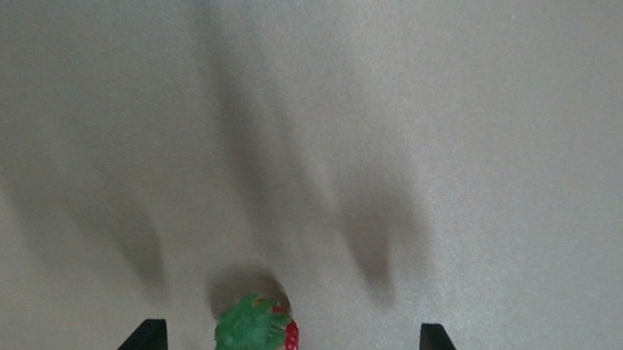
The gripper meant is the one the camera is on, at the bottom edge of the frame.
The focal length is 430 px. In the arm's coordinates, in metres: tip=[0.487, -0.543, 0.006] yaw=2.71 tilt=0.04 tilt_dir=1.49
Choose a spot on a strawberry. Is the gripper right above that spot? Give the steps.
Strawberry: at (255, 332)
Going straight down, the gripper lands at: (294, 347)
Error right in the image ≈ -0.013 m
Error up in the image ≈ 0.012 m
Image right, in the arm's axes = (cos(yaw), sin(yaw)) = (cos(2.71), sin(2.71)) = (-0.908, 0.418)
Image up, in the arm's axes = (-sin(yaw), cos(yaw)) = (-0.418, -0.908)
Move = error right × image right + error up × image up = -0.013 × (-0.908, 0.418) + 0.012 × (-0.418, -0.908) = (0.007, -0.016) m
Target = tip + move = (0.487, -0.543) + (0.007, -0.016) = (0.494, -0.559) m
Length of the move = √(0.007² + (-0.016)²) = 0.017 m
Lined up (within 0.02 m)? 0.017 < 0.02, so yes
